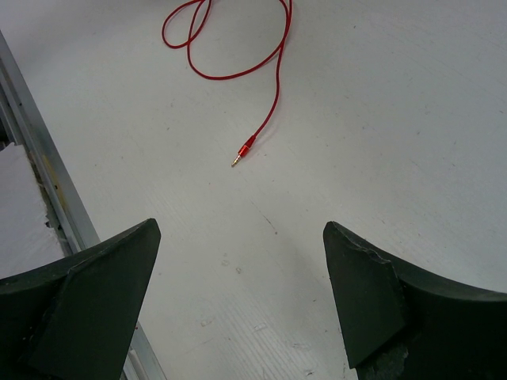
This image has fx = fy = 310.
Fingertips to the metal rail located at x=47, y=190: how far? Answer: roughly 35.5 centimeters
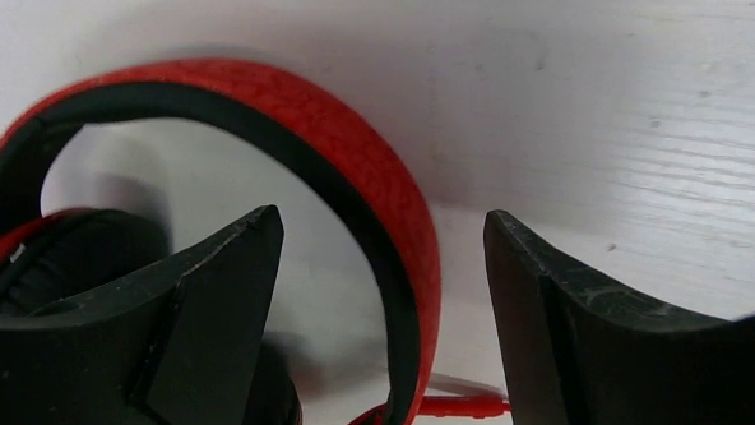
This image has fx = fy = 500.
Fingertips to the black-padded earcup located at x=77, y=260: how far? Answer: roughly 11.1 centimeters
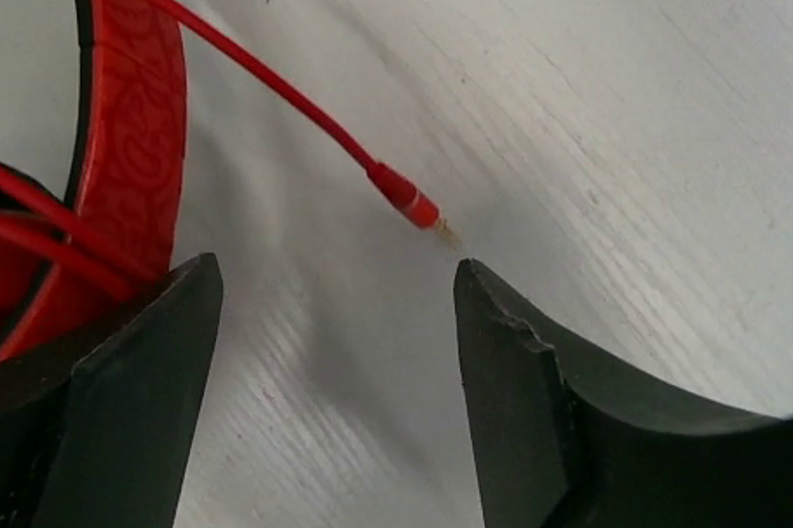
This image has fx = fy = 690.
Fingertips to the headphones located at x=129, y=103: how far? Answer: roughly 5.6 centimeters
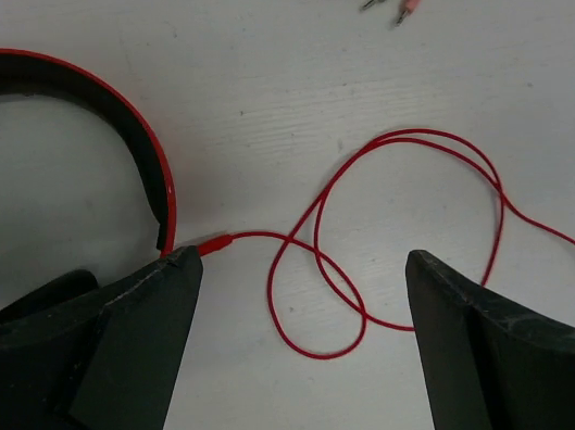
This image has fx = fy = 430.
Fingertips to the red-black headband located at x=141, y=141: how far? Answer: roughly 14.8 centimeters
